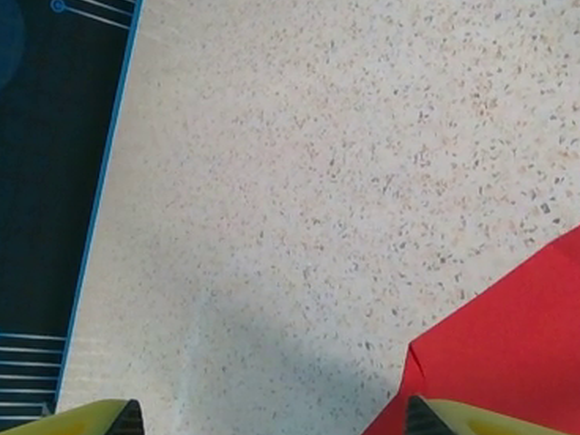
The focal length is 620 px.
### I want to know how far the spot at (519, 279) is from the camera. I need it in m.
0.269

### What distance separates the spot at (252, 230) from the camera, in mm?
458

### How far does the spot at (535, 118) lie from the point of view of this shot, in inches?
10.9

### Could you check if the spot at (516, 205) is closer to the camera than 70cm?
yes

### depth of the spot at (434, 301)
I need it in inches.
12.1

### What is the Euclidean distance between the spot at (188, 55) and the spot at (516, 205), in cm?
42.6

